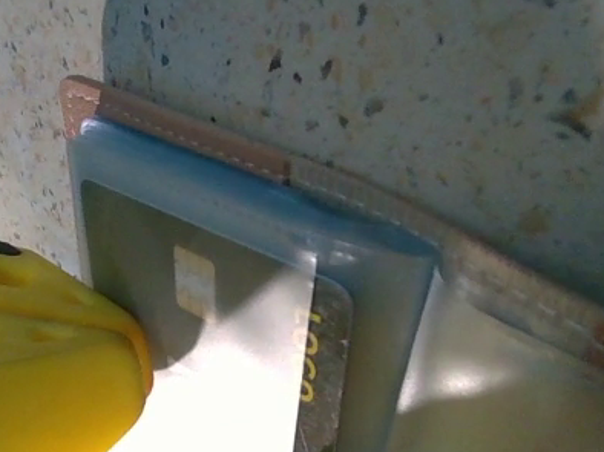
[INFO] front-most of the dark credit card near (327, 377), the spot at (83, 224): dark credit card near (327, 377)
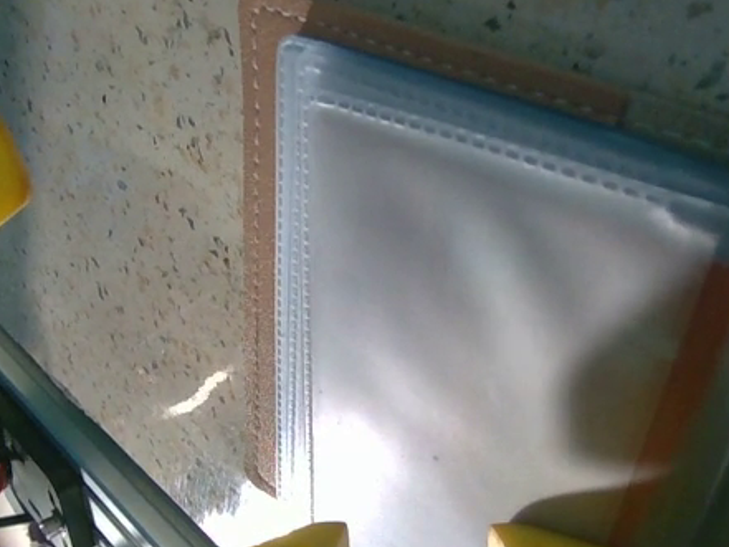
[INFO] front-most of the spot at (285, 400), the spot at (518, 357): spot at (518, 357)
